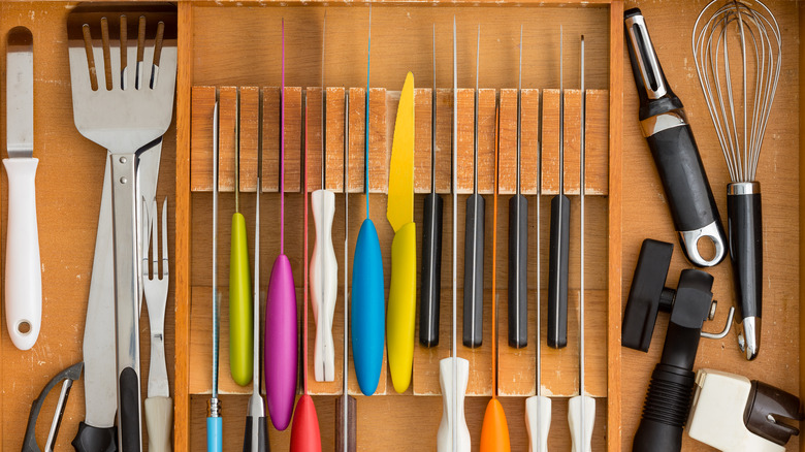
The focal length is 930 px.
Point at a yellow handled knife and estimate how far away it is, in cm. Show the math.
Location: (401, 246)
Endpoints: (398, 391), (408, 75)
Apparent span = sqrt((408 - 398)**2 + (391 - 75)**2) = 316 px
Real span ~ 22.0 cm
Depth = focal length * real span / apparent span = 930 * 22.0 / 316 = 64.7 cm
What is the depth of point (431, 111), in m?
0.659
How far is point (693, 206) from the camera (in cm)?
66.2
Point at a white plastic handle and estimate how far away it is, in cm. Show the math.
Location: (324, 285)
Endpoints: (322, 190), (324, 380)
Apparent span = sqrt((324 - 322)**2 + (380 - 190)**2) = 190 px
Real span ~ 13.2 cm
Depth = focal length * real span / apparent span = 930 * 13.2 / 190 = 64.6 cm
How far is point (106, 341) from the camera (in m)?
0.671
